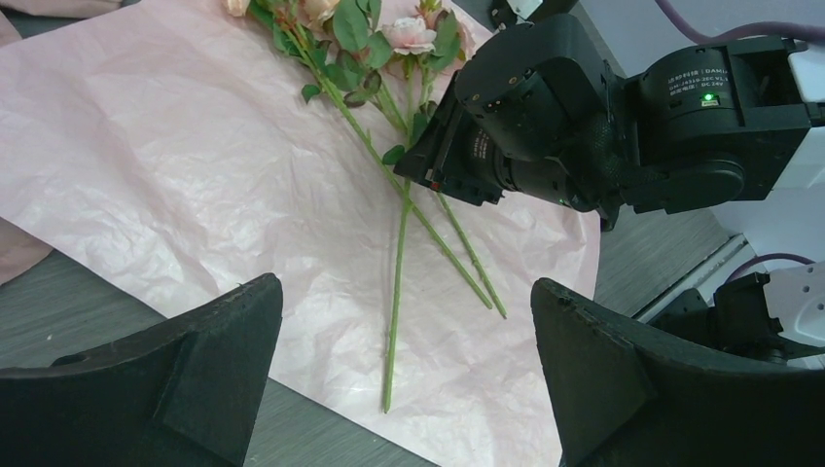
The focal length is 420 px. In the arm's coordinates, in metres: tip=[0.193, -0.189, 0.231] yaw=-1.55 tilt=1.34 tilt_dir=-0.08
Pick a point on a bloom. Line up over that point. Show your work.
Bloom: pixel (408, 34)
Where the gripper would land: (294, 367)
Error right in the image ≈ 0.063 m
Error up in the image ≈ 0.326 m
Image right, in the arm's axes = (cos(yaw), sin(yaw)) = (cos(-1.55), sin(-1.55)) = (0.021, -1.000)
Image up, in the arm's axes = (-sin(yaw), cos(yaw)) = (1.000, 0.021)
Move = error right * image right + error up * image up = 0.063 * (0.021, -1.000) + 0.326 * (1.000, 0.021) = (0.327, -0.056) m
Target = tip + move = (0.193, -0.189) + (0.327, -0.056) = (0.520, -0.245) m
Distance to move = sqrt(0.327^2 + (-0.056)^2) = 0.332 m
Lined up before the move (within 0.02 m)? 0.332 >= 0.02, so no
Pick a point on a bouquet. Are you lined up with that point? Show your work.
Bouquet: pixel (359, 53)
Where the gripper would land: (294, 367)
Error right in the image ≈ 0.021 m
Error up in the image ≈ 0.309 m
Image right, in the arm's axes = (cos(yaw), sin(yaw)) = (cos(-1.55), sin(-1.55)) = (0.021, -1.000)
Image up, in the arm's axes = (-sin(yaw), cos(yaw)) = (1.000, 0.021)
Move = error right * image right + error up * image up = 0.021 * (0.021, -1.000) + 0.309 * (1.000, 0.021) = (0.309, -0.015) m
Target = tip + move = (0.193, -0.189) + (0.309, -0.015) = (0.502, -0.204) m
Distance to move = sqrt(0.309^2 + (-0.015)^2) = 0.309 m
Lined up (within 0.02 m)? 0.309 >= 0.02, so no
